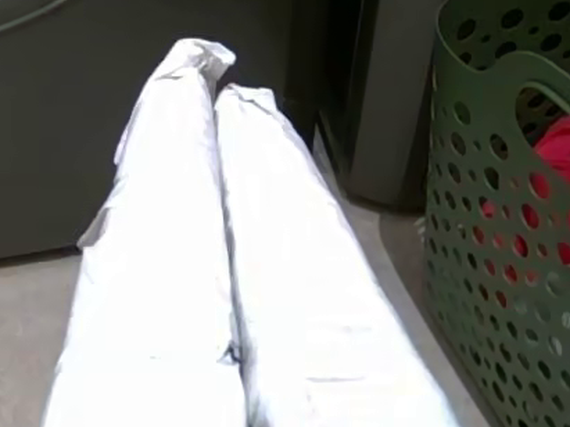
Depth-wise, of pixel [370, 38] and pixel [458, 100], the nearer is pixel [458, 100].
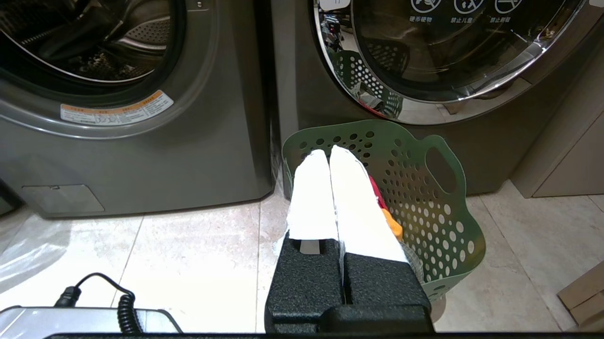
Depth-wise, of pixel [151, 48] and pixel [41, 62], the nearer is pixel [41, 62].
